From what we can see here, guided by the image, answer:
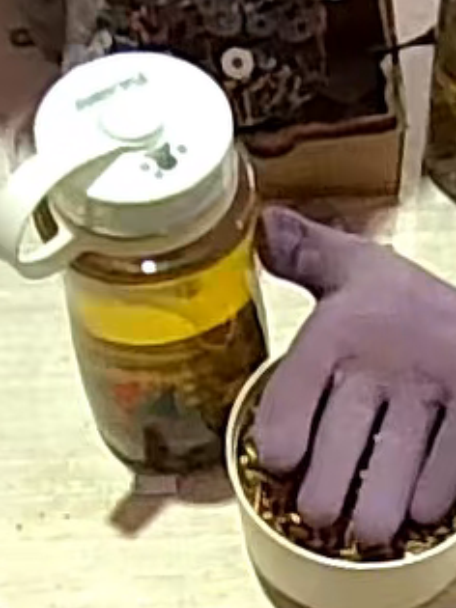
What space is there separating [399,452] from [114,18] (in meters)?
0.25

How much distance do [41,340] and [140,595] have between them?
0.14 metres

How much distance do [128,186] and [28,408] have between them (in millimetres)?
202

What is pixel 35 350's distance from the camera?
0.57 m

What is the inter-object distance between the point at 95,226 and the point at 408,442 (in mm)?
151

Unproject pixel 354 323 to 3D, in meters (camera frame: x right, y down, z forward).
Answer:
(0.052, 0.008, 0.475)

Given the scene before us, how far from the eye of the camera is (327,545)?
44.8 centimetres

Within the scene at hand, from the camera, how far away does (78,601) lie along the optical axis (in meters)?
0.50

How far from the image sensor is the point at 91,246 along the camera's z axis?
0.41m

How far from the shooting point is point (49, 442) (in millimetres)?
549

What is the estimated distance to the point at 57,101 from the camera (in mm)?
410

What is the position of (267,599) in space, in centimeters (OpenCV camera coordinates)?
(1.7, 12.9, 49.7)

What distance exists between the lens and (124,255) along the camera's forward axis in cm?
41.6

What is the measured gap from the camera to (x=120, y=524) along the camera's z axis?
521mm

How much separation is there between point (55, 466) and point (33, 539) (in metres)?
0.04

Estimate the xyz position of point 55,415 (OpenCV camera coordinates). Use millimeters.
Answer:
(-81, 53, 556)

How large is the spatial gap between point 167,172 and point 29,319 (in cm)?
21.1

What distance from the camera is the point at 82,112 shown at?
0.41m
